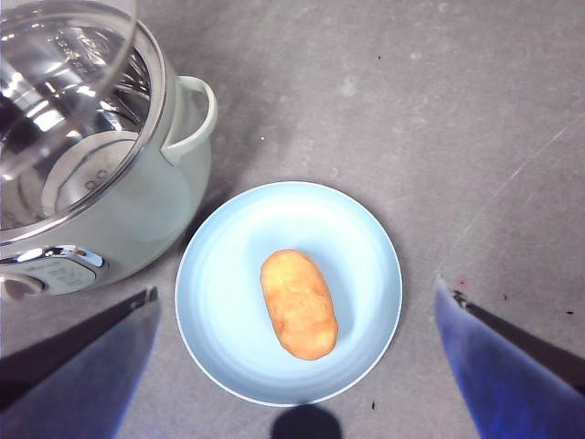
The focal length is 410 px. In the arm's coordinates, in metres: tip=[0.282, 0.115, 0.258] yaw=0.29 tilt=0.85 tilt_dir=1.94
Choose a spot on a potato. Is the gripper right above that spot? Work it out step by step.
Potato: pixel (297, 297)
Going straight down, the gripper lands at: (318, 378)
Offset right in the image ≈ -0.014 m
Offset up in the image ≈ 0.053 m
Image right, in the arm's axes = (cos(yaw), sin(yaw)) = (cos(0.29), sin(0.29)) = (0.958, 0.286)
Image up, in the arm's axes = (-sin(yaw), cos(yaw)) = (-0.286, 0.958)
Move = offset right × image right + offset up × image up = -0.014 × (0.958, 0.286) + 0.053 × (-0.286, 0.958) = (-0.029, 0.047) m
Goal = tip + move = (0.282, 0.115) + (-0.029, 0.047) = (0.253, 0.162) m
Distance to move = √((-0.029)² + 0.047²) = 0.055 m
Lined up (within 0.02 m)? 0.055 ≥ 0.02, so no
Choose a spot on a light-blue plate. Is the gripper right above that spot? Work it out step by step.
Light-blue plate: pixel (228, 336)
Going straight down, the gripper lands at: (318, 378)
Offset right in the image ≈ -0.079 m
Offset up in the image ≈ 0.035 m
Image right, in the arm's axes = (cos(yaw), sin(yaw)) = (cos(0.29), sin(0.29)) = (0.958, 0.286)
Image up, in the arm's axes = (-sin(yaw), cos(yaw)) = (-0.286, 0.958)
Move = offset right × image right + offset up × image up = -0.079 × (0.958, 0.286) + 0.035 × (-0.286, 0.958) = (-0.086, 0.011) m
Goal = tip + move = (0.282, 0.115) + (-0.086, 0.011) = (0.196, 0.126) m
Distance to move = √((-0.086)² + 0.011²) = 0.087 m
Lined up (within 0.02 m)? 0.087 ≥ 0.02, so no
